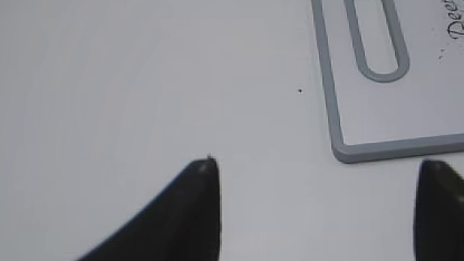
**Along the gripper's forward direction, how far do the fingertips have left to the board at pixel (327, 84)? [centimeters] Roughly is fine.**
That'd be 28 centimeters.

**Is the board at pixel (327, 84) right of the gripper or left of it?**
Right, judging by the image.

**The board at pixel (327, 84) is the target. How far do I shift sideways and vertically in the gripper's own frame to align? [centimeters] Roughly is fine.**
You'd move 1 centimeter to the right and 9 centimeters down.

